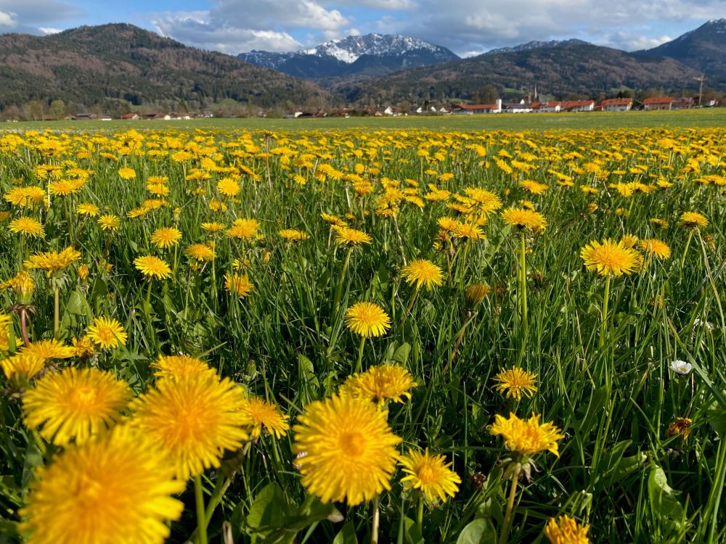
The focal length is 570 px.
The breadth of the flower stem @ [605, 313] is about 0.4 centimetres.
